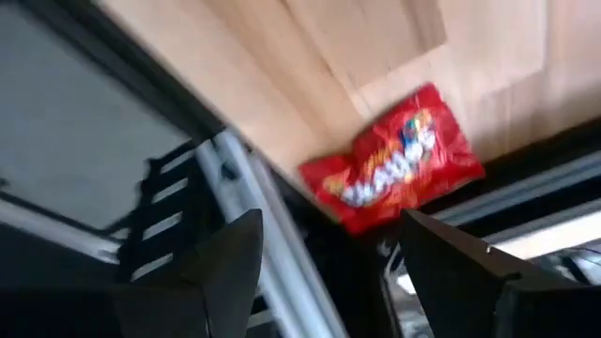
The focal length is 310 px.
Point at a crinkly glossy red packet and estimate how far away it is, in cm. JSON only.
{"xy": [409, 162], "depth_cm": 14.6}
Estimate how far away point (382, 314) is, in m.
0.155
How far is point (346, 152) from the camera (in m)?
0.150
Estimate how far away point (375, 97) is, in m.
0.128
